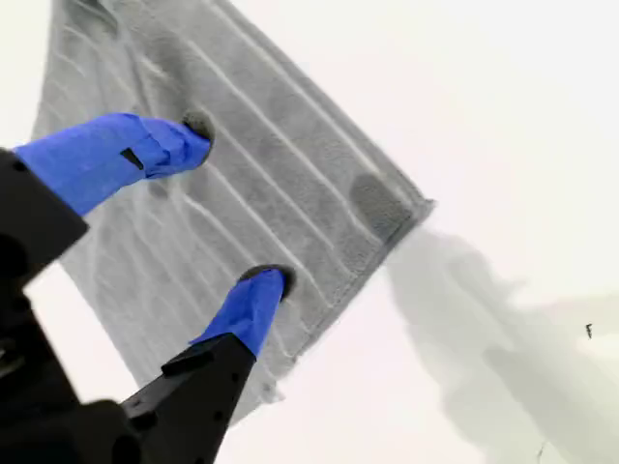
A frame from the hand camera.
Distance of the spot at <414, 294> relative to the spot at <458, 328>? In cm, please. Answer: That's roughly 2.2 centimeters.
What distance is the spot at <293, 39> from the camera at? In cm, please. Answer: I'd estimate 17.7 centimeters.
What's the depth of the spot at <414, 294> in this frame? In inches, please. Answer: I'd estimate 7.2 inches.
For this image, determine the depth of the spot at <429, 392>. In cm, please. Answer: Close to 18.7 centimeters.
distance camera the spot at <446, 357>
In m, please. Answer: About 0.180 meters from the camera.
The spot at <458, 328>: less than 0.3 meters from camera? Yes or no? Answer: Yes.
